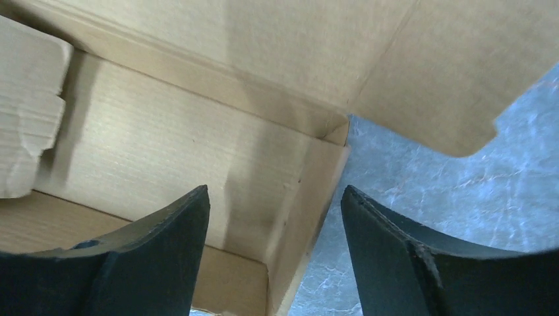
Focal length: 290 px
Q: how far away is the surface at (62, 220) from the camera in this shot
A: ~15.6 cm
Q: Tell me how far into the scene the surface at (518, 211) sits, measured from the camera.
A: ~18.7 cm
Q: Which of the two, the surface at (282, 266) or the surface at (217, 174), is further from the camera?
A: The surface at (217, 174)
